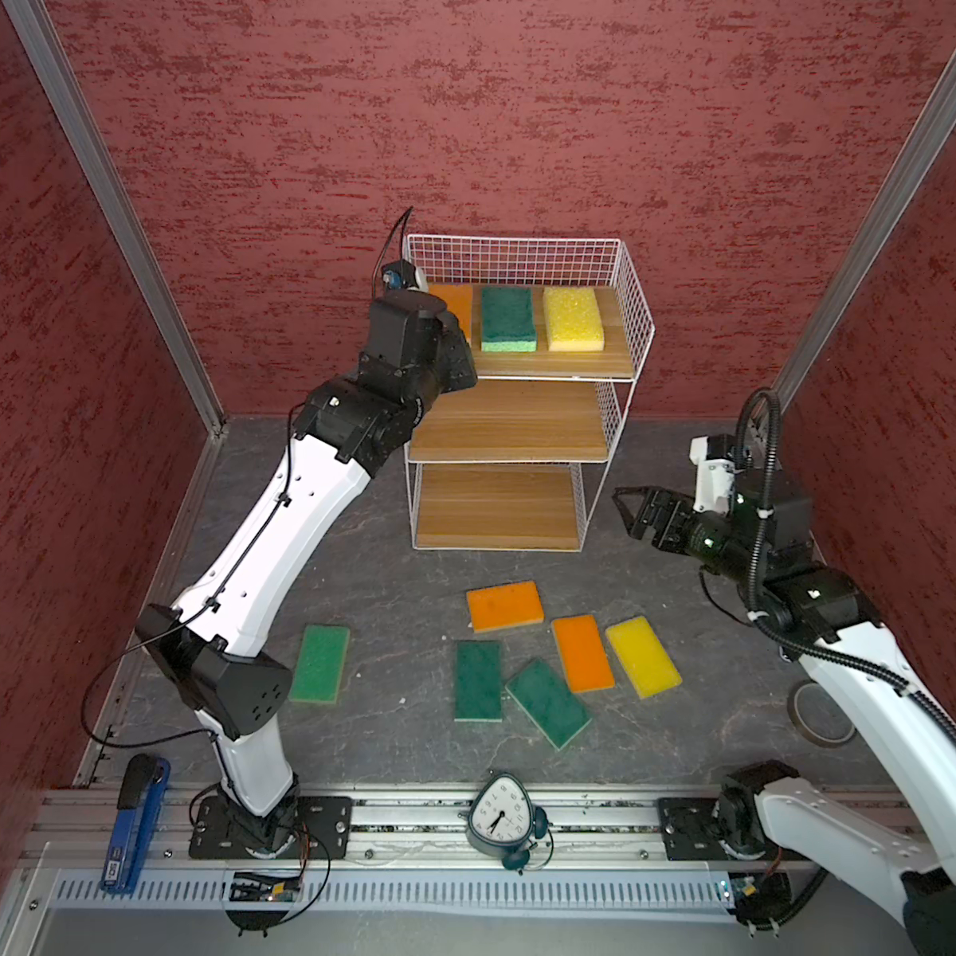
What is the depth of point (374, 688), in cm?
87.9
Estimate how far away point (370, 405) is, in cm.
49.5
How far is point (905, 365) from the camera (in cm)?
88.5
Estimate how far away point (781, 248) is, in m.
0.96
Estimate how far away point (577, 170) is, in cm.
86.2
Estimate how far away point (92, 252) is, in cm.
87.0
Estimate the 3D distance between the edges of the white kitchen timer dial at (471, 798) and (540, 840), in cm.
9.9
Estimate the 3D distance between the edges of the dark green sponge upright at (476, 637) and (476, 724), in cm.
12.5
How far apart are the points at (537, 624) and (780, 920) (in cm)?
46.2
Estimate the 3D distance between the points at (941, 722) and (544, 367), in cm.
50.5
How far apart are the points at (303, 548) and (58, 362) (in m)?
0.58
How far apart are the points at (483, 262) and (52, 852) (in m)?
1.01
